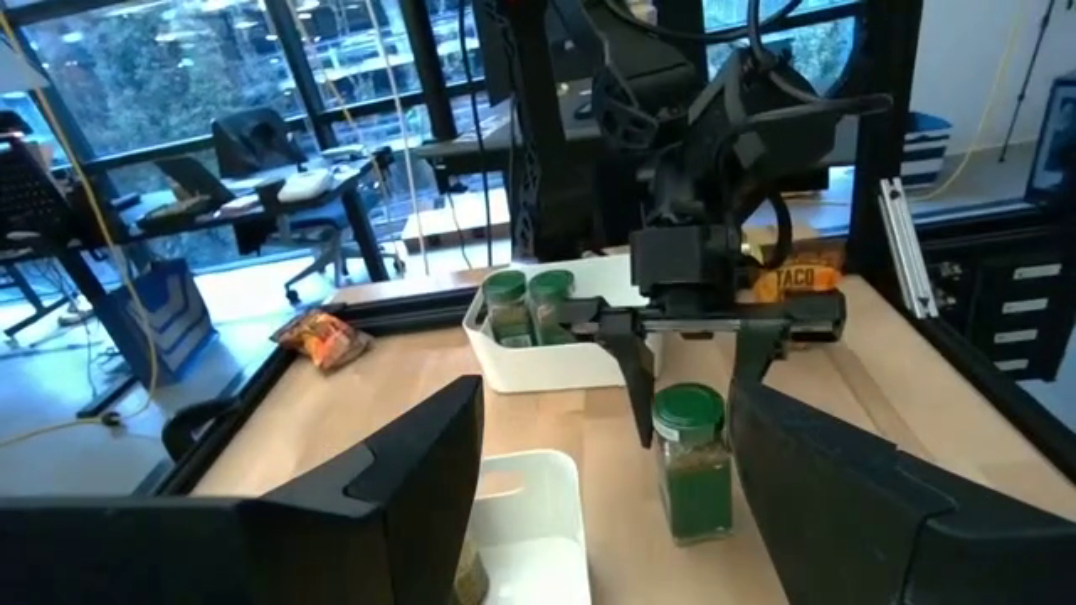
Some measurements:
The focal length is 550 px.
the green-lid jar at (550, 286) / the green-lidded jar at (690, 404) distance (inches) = 8.5
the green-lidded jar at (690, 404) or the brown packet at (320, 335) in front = green-lidded jar
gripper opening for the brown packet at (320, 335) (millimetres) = 57
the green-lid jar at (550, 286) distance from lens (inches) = 20.5
